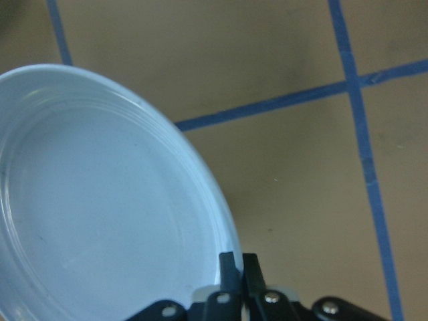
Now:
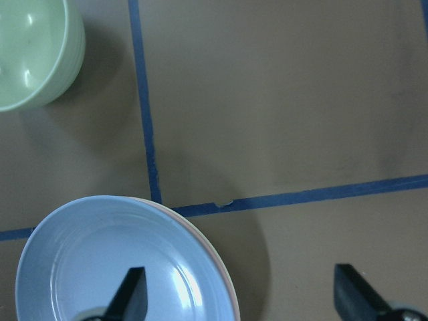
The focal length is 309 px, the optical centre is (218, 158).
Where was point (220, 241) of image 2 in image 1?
hidden
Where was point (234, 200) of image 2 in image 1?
hidden
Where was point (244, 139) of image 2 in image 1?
[161, 67]
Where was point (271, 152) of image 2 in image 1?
[187, 77]
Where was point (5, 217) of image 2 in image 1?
out of view
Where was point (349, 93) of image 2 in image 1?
[253, 14]
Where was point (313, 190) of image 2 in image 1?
[227, 109]
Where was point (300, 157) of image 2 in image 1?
[213, 80]
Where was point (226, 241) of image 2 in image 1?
hidden
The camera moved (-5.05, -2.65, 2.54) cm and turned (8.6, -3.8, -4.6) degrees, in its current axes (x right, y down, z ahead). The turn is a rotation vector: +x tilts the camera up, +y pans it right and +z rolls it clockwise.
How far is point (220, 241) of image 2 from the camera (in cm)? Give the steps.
Same point in image 1: hidden, so can't triangulate
Depth by eye ≈ 27.0 cm
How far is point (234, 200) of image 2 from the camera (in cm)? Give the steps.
Same point in image 1: hidden, so can't triangulate
Depth by eye ≈ 26.9 cm
